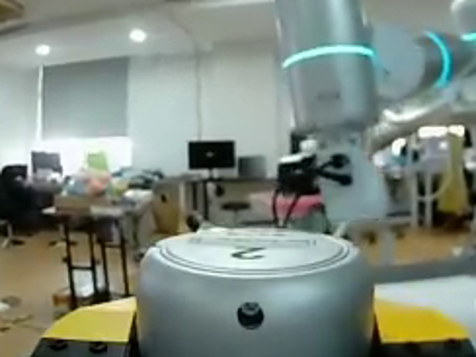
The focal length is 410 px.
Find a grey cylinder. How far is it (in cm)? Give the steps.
Location: (324, 34)
Endpoints: (282, 50), (369, 40)
Apparent size = √((369 − 282)² + (50 − 40)²) = 88 px
Actual size ≈ 9.5 cm
Depth = focal length × actual size ÷ apparent size = 410 × 9.5 ÷ 88 = 44.3 cm
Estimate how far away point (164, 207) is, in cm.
349.8
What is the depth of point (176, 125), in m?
5.004
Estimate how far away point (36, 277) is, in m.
3.002
